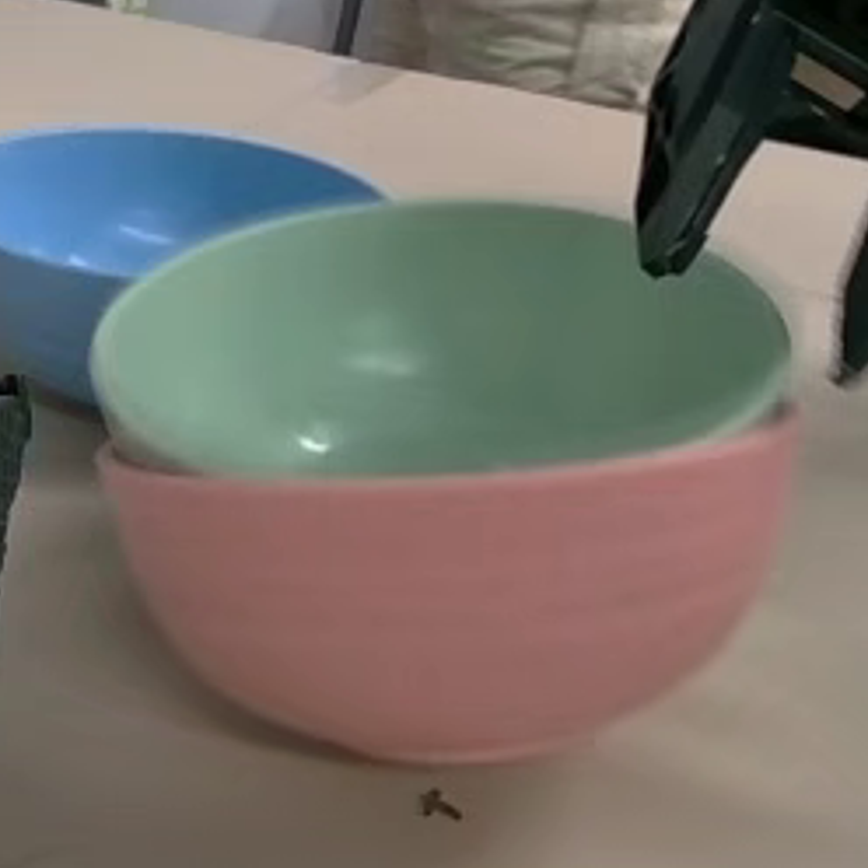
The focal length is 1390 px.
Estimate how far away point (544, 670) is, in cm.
22.1
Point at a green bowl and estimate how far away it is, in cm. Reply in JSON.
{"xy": [397, 341], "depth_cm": 33.9}
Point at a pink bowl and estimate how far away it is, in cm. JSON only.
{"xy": [407, 621], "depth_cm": 21.5}
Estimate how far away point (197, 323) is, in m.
0.314
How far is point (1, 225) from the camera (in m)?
0.436
